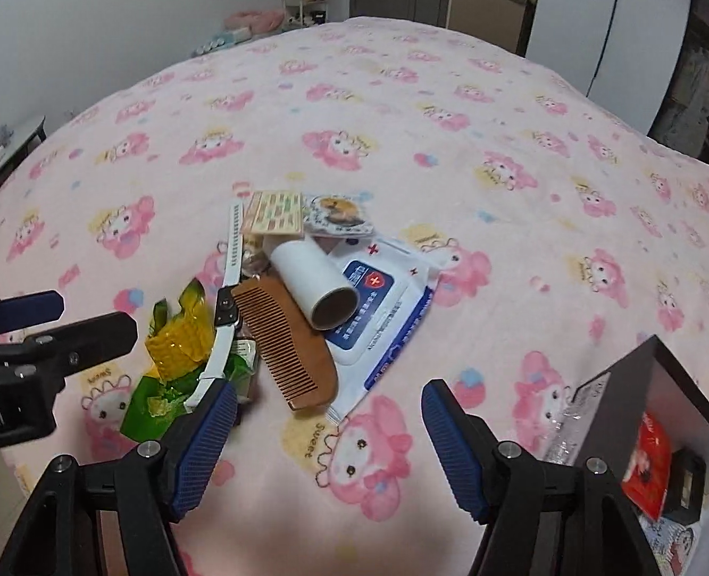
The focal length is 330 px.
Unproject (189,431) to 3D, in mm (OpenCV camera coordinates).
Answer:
(-46, 40, 78)

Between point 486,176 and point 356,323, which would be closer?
point 356,323

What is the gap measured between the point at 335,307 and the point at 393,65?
2.066 feet

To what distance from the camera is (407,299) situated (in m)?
0.271

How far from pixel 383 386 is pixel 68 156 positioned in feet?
2.075

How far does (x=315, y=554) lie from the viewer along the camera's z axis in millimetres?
170

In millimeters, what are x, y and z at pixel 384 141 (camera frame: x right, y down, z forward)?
(45, -203, 423)

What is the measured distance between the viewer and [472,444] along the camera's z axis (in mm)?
78

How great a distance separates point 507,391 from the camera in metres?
0.242

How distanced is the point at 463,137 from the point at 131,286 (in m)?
0.484

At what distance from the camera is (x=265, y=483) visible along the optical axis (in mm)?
196

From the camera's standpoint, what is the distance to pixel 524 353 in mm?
261

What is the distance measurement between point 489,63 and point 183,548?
3.423 feet

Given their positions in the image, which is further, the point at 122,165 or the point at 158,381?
the point at 122,165

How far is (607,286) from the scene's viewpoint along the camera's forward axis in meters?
0.309

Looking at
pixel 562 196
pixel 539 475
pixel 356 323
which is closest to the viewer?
pixel 539 475

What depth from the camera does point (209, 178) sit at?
352 millimetres

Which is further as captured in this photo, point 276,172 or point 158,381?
point 276,172

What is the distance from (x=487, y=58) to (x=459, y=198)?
644mm

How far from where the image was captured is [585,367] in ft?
0.841

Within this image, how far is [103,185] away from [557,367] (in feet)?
1.905

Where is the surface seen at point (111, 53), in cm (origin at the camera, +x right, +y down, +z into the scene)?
(-123.4, -126.4, 102.3)

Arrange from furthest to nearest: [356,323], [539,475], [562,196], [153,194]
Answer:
[562,196]
[153,194]
[356,323]
[539,475]
